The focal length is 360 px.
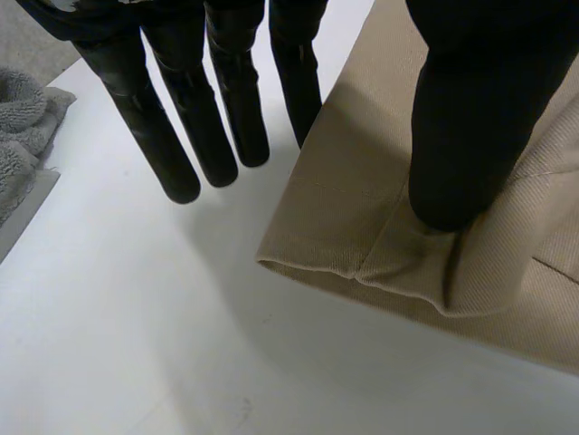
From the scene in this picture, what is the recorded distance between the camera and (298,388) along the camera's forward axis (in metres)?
0.13

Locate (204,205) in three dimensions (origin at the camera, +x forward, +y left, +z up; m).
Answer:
(0.190, 0.046, 0.008)

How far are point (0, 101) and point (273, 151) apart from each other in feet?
0.89

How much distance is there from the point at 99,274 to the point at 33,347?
0.05 meters

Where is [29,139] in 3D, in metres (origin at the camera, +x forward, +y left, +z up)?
(0.296, 0.219, 0.068)

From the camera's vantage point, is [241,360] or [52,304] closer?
[241,360]

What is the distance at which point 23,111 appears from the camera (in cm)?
30.5

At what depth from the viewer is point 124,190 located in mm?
230

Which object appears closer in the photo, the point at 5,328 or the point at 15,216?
the point at 5,328

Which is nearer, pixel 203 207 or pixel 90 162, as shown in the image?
pixel 203 207

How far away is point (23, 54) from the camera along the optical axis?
478 mm

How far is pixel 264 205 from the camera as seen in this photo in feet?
0.59

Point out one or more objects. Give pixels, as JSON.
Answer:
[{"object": "hem", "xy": [363, 263]}]

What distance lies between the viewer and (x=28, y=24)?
18.31 inches

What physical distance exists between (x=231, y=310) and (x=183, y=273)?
35 mm

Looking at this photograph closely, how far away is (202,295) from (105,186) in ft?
0.44

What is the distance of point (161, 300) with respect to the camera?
0.17 m

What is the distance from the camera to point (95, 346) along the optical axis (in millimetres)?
164
